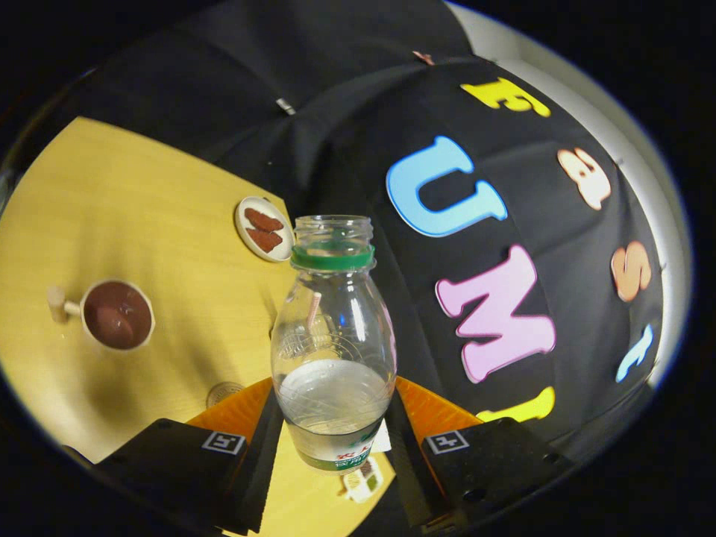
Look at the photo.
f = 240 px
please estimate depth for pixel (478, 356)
551 mm.
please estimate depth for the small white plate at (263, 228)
605 mm.
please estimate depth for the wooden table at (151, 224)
322 mm.
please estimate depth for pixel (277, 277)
607 mm.
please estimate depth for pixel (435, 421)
82 mm.
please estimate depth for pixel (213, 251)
447 mm.
